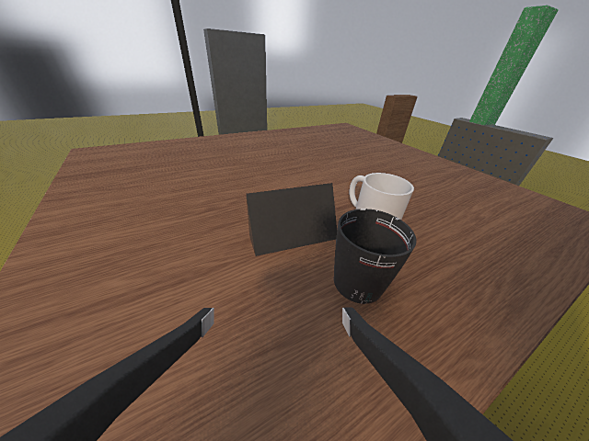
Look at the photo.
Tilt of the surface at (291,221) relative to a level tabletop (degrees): 60°
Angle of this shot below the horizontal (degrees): 36°
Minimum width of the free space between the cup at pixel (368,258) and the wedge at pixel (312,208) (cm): 5.4 cm
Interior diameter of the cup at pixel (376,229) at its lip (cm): 7.7 cm
